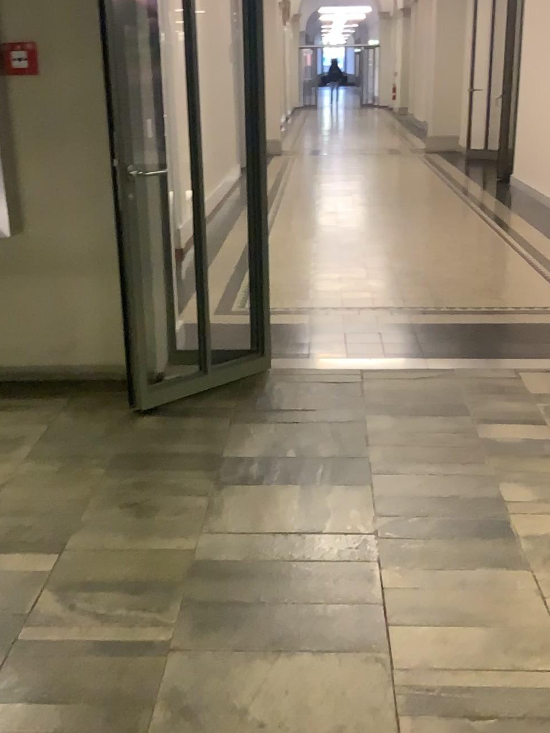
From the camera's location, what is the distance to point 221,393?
419cm

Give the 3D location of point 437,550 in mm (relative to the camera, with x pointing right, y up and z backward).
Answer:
(511, -579, -2854)

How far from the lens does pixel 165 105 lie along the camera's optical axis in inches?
177

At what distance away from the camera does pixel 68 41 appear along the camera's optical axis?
13.0ft

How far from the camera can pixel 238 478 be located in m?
3.37

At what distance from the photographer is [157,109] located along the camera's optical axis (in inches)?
178

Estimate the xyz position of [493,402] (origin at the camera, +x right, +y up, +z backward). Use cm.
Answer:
(97, -16, -404)

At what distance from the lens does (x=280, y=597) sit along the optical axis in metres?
2.63

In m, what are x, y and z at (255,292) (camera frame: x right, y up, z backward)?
(-0.10, 0.37, -4.43)

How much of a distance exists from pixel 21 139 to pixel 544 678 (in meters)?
3.17

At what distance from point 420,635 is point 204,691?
0.60 meters

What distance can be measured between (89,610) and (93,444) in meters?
1.19

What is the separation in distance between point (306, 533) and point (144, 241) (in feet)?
6.20

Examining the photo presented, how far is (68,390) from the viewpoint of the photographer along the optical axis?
4354 mm

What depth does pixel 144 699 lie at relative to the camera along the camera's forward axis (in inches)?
87.5

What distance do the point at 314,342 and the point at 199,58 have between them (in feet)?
5.10

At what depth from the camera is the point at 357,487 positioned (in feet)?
10.8

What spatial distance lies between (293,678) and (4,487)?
59.6 inches
